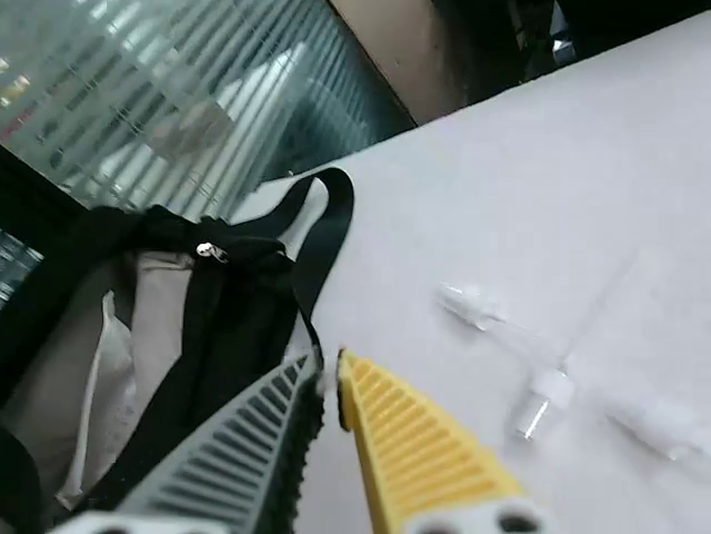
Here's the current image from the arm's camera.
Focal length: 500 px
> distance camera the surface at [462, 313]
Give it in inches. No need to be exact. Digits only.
15
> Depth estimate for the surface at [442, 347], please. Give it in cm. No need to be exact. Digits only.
36
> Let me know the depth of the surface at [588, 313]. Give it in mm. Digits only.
320
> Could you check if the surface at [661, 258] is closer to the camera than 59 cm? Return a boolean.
true
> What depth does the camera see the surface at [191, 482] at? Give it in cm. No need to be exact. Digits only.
9
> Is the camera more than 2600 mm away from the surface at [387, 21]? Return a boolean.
false
